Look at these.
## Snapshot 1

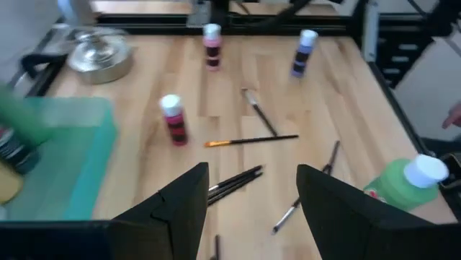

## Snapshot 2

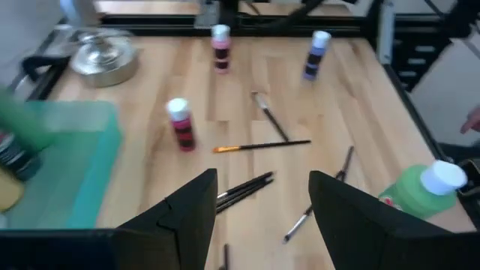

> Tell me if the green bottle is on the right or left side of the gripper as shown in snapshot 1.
right
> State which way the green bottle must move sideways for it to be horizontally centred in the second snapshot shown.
left
